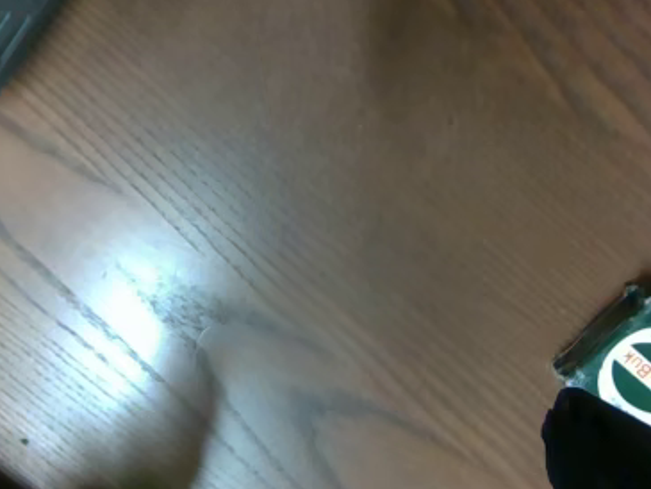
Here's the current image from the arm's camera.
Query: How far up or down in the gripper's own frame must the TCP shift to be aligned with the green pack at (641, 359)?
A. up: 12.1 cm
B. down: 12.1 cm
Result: B.
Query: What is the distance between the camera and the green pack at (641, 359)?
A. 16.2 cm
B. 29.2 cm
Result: B.
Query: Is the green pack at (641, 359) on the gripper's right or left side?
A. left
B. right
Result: B.
